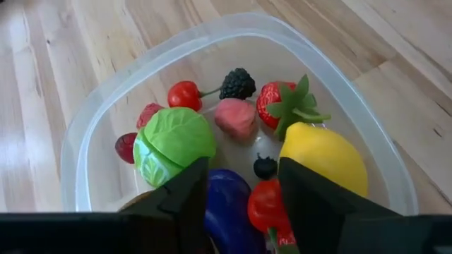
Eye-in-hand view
Question: Suppose two grippers wait at opposite side edges of the image. Which one, right or left, has the longer reach to the yellow lemon at <324, 159>?
Answer: Left.

Question: Which way, left or right, should the robot turn its wrist to bring the yellow lemon at <324, 159> to the middle of the picture?
Answer: Right.

